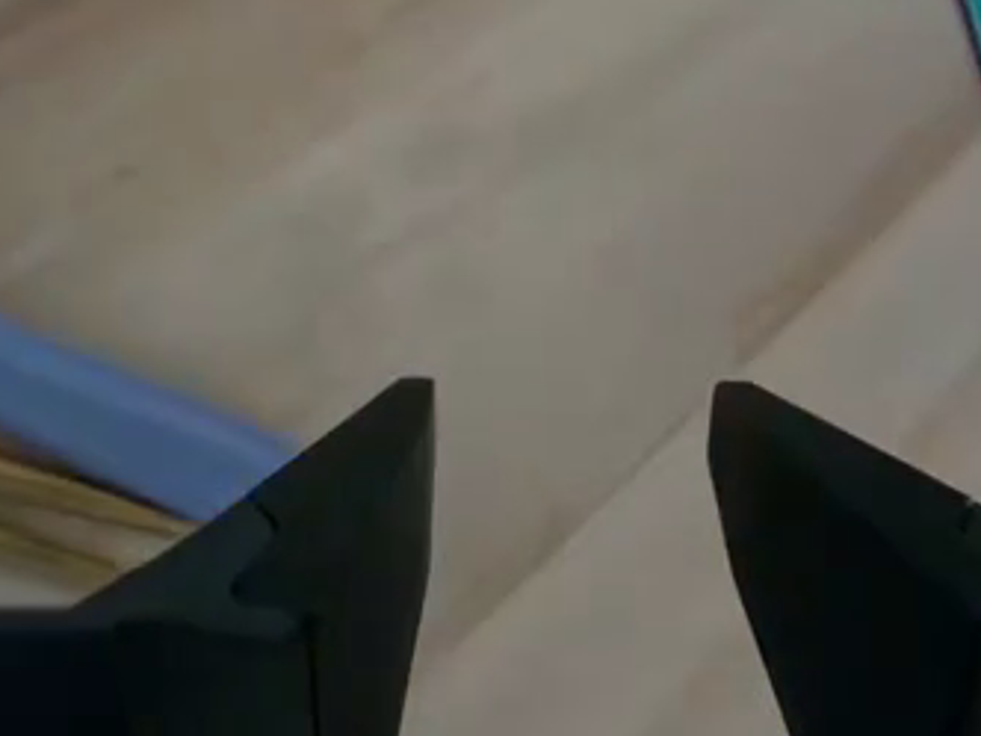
My fingers reach the silver spoon located at (143,435) once I move 68 mm to the left, 24 mm down and 40 mm forward.
